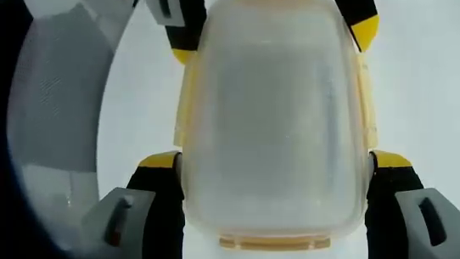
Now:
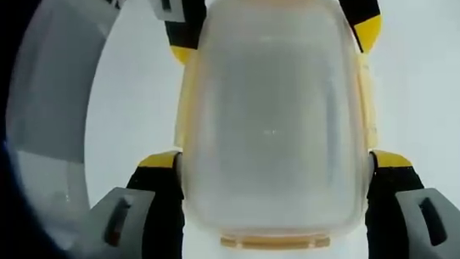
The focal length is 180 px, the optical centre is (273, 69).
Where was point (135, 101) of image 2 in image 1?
[159, 102]
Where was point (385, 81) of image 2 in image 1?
[407, 78]
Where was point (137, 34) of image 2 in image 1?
[156, 32]
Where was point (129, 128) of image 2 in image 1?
[152, 132]
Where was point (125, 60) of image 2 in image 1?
[144, 59]
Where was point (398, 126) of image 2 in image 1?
[419, 119]
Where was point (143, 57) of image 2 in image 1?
[165, 56]
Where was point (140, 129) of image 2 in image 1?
[166, 132]
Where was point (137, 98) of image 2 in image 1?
[160, 99]
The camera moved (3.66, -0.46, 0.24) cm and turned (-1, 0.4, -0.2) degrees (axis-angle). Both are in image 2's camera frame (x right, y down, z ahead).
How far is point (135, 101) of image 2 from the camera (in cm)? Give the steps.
In image 1: (159, 102)
Lens distortion: too large to triangulate
Estimated depth ≈ 16.9 cm
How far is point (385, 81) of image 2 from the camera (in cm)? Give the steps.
In image 1: (407, 78)
Lens distortion: too large to triangulate
Estimated depth ≈ 18.2 cm
